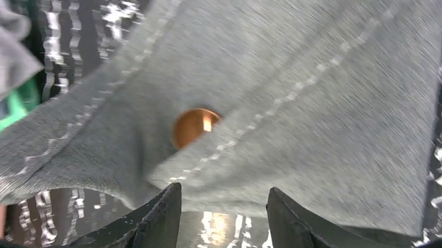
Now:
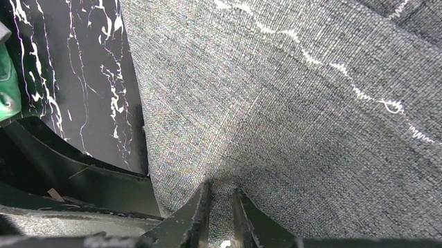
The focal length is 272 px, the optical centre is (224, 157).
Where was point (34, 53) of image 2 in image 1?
[62, 85]
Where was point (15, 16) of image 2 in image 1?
[49, 57]
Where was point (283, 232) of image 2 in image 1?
on the gripper
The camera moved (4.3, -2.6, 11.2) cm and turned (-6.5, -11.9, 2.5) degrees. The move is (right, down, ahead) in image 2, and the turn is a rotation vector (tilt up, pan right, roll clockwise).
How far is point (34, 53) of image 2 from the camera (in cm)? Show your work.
Same point in image 1: (62, 85)
Lens distortion: small
With the camera's turn undone = (62, 85) rotated by (6.5, 11.9, -2.5) degrees = (124, 65)
Disparity in x = 124 - 34 = 90 px
Pixels from centre = 124 - 224 = -100 px
Depth = (focal length * move right - pixels from centre * move ahead) / disparity = (272 * 4.3 - (-100) * 11.2) / 90 = (1169.6 - (-1120)) / 90 = 2289.6 / 90 = 25.4 cm
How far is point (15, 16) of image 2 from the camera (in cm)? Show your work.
Same point in image 1: (49, 57)
Lens distortion: small
With the camera's turn undone = (49, 57) rotated by (6.5, 11.9, -2.5) degrees = (110, 39)
Disparity in x = 110 - 15 = 95 px
Pixels from centre = 110 - 224 = -114 px
Depth = (focal length * move right - pixels from centre * move ahead) / disparity = (272 * 4.3 - (-114) * 11.2) / 95 = (1169.6 - (-1276.8)) / 95 = 2446.4 / 95 = 25.8 cm
